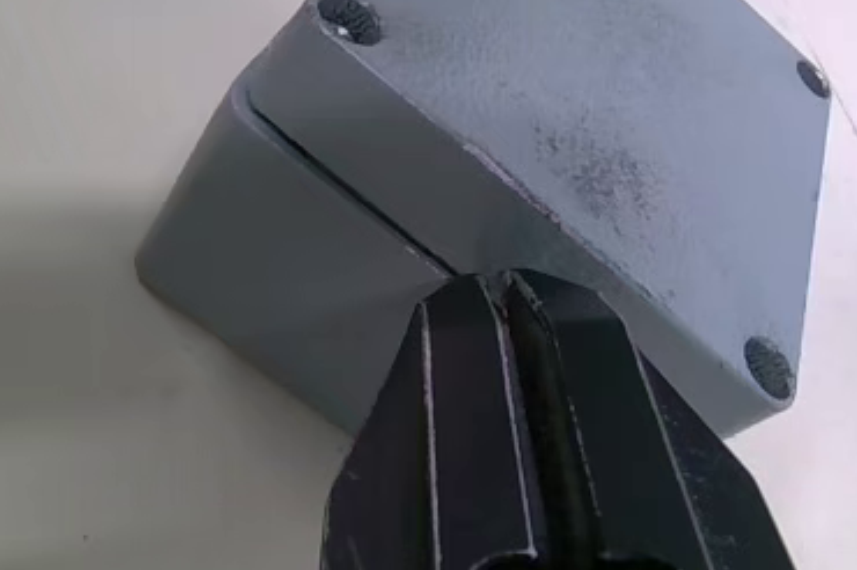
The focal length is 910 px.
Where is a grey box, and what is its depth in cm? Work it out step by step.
Position in the image: (570, 107)
Endpoints: (300, 9), (749, 423)
Apparent size = √((749 - 300)² + (423 - 9)²) = 611 px
True size ≈ 7.0 cm
Distance = focal length × true size / apparent size = 910 × 7.0 / 611 = 10.4 cm
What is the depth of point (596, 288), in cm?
10.3
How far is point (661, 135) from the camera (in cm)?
12.0
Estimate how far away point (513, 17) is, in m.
0.12
